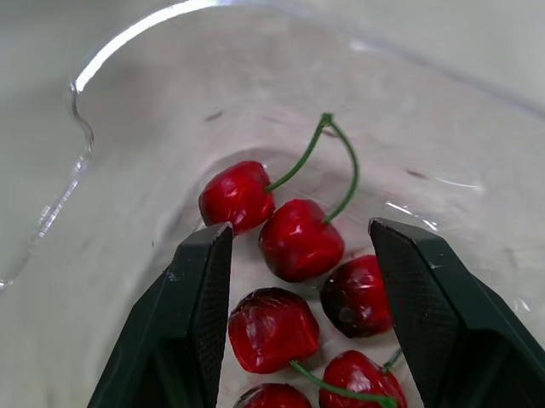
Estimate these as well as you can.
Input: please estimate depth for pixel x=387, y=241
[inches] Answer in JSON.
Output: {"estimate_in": 3.9}
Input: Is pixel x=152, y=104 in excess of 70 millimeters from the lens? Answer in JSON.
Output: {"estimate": true}
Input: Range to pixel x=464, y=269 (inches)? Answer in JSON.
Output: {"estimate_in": 2.7}
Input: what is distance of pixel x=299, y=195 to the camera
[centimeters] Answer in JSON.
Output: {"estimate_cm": 15.0}
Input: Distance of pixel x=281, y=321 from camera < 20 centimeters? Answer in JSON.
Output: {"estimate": true}
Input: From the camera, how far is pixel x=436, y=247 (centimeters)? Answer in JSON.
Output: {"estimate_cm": 7.4}
